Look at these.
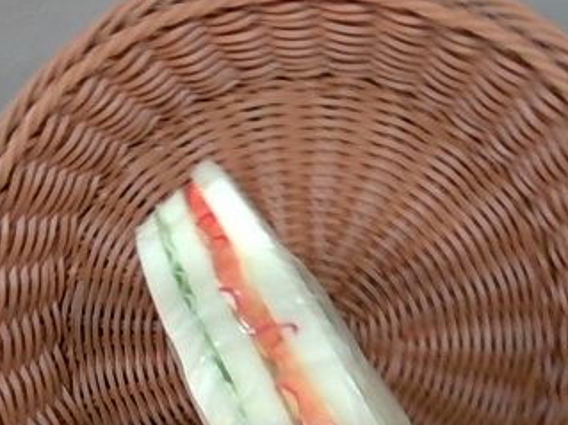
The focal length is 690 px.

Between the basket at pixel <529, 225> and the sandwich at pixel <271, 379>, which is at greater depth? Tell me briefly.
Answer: Looks like the basket.
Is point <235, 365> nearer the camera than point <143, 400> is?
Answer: yep
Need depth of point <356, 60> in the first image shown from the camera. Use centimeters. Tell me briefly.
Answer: Maybe 28.6 cm.
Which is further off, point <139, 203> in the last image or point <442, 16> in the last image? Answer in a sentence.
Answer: The farther one is point <139, 203> in the last image.
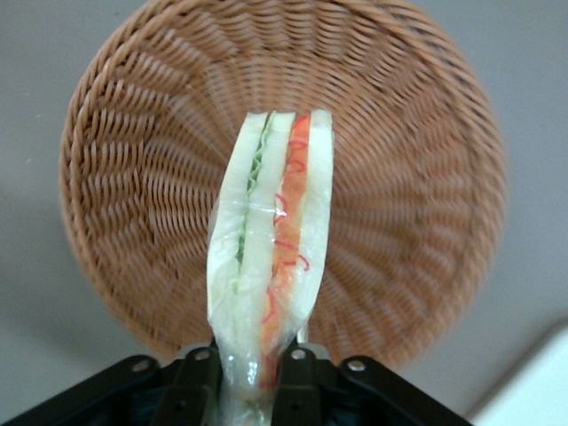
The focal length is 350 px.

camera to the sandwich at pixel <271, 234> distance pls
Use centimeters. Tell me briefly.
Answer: 13.8 cm or so.
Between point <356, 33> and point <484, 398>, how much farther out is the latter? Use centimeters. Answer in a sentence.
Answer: That's about 12.1 cm.
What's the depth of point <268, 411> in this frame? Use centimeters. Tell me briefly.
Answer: About 11.9 cm from the camera.
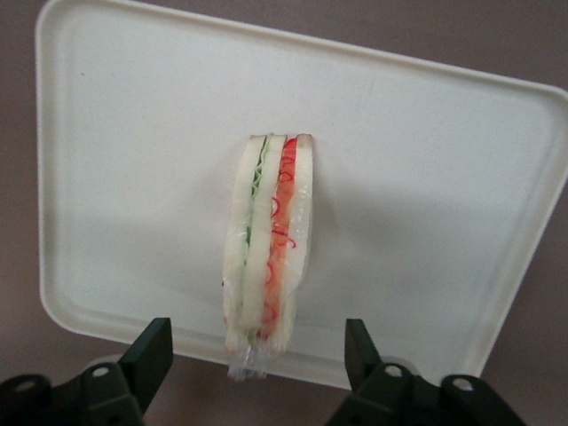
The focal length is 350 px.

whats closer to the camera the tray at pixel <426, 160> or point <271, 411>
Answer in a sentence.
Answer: Pretty sure it's the tray at pixel <426, 160>.
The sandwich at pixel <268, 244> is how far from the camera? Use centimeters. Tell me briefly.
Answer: Around 20.9 cm.
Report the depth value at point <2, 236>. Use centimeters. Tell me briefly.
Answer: Around 29.1 cm.
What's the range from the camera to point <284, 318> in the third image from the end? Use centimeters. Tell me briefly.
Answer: About 22.6 cm from the camera.
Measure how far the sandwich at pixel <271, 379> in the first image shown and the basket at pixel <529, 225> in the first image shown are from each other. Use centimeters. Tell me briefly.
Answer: Estimated: 14.6 cm.
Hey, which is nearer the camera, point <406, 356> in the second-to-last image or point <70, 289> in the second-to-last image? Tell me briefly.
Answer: Point <406, 356> in the second-to-last image.
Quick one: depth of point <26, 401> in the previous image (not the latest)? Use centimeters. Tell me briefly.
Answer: Roughly 36.0 cm.
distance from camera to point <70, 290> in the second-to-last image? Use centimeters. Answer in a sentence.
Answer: It's roughly 31.8 cm from the lens.
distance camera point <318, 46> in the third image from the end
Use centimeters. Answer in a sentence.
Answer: The depth is 27.8 cm.
